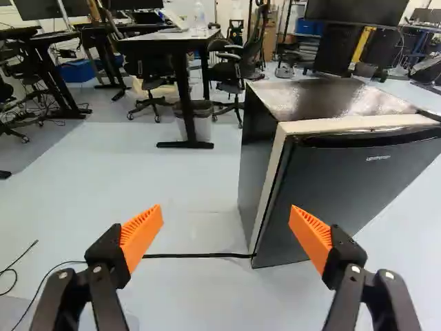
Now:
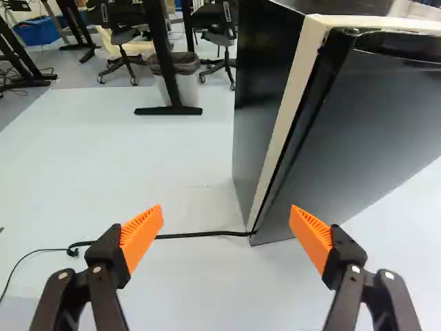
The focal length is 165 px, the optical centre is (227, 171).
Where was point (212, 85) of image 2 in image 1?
[223, 123]
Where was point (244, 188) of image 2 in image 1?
[247, 214]
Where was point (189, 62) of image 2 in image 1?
[205, 108]
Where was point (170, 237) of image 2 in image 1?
[178, 256]
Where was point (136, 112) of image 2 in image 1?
[157, 145]
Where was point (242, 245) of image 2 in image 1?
[244, 267]
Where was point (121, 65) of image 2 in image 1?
[148, 105]
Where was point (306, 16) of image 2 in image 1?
[278, 122]
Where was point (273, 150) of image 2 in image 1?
[266, 188]
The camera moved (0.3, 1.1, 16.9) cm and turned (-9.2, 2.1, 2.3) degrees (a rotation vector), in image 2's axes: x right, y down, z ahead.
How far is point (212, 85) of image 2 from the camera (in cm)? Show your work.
In image 1: (223, 123)
Lens distortion: small
Without the rotation = (223, 123) rotated by (9.2, -2.1, -2.3) degrees = (214, 93)
Shift in y = 93 − 85 = 8 px, too small to triangulate
Estimated depth ≈ 175.1 cm
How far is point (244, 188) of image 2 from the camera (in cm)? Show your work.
In image 1: (247, 214)
Lens distortion: small
Without the rotation = (247, 214) rotated by (9.2, -2.1, -2.3) degrees = (242, 186)
Shift in x = 242 − 244 = -2 px, too small to triangulate
Estimated depth ≈ 71.9 cm
